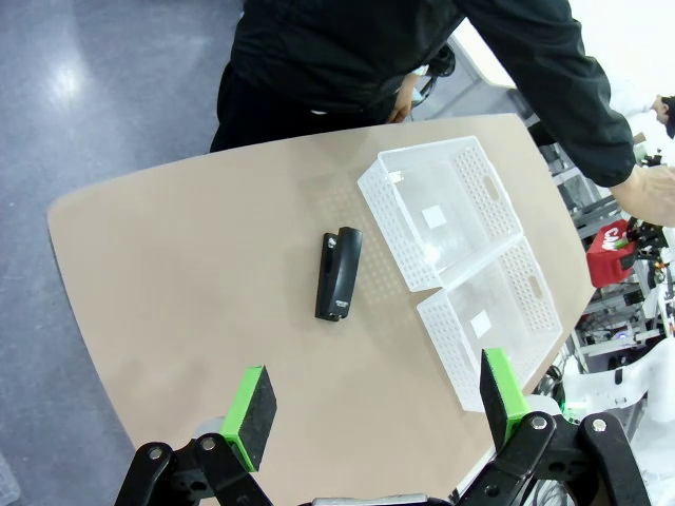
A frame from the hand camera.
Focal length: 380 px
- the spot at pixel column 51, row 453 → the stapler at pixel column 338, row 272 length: 1139 mm
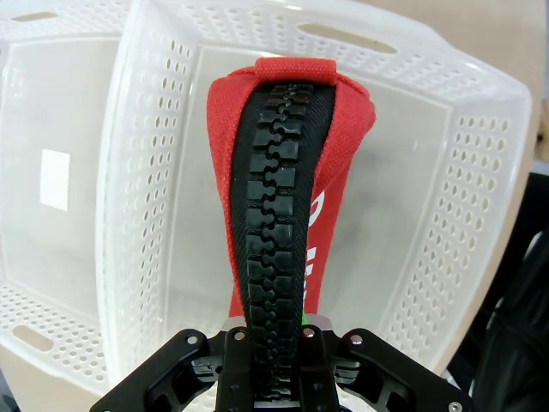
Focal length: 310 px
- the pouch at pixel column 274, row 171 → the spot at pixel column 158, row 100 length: 123 mm
